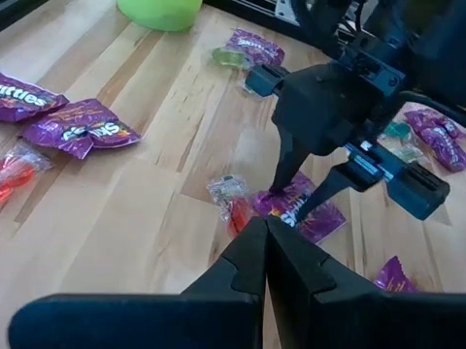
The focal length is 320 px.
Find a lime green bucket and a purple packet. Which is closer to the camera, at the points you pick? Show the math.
Lime green bucket: pixel (164, 15), depth ≈ 40.4 cm
Purple packet: pixel (7, 100), depth ≈ 26.7 cm
Depths: 26.7 < 40.4
Answer: purple packet
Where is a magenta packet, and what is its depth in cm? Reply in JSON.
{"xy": [390, 280], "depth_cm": 27.8}
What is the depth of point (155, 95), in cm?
34.2
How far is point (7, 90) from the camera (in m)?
0.28
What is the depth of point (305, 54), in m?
0.51
